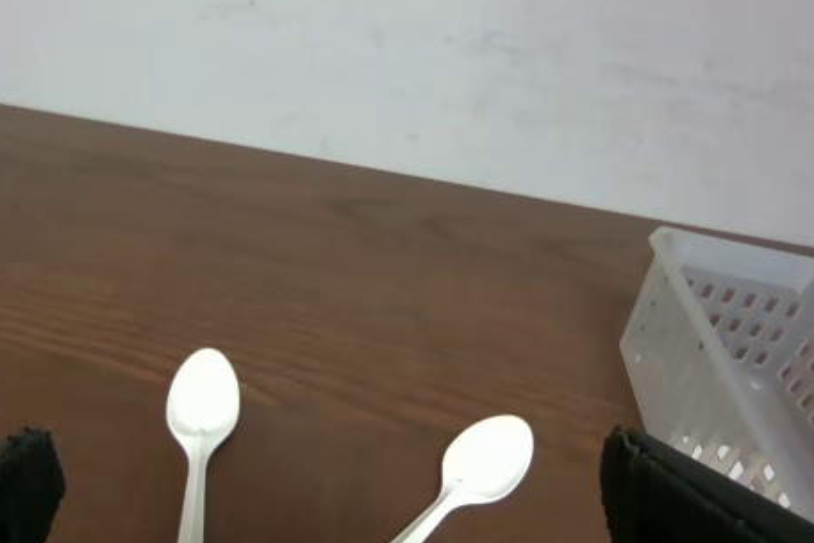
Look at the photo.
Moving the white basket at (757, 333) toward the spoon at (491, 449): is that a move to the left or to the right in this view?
Left.

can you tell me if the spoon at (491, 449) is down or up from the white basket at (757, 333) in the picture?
Down.

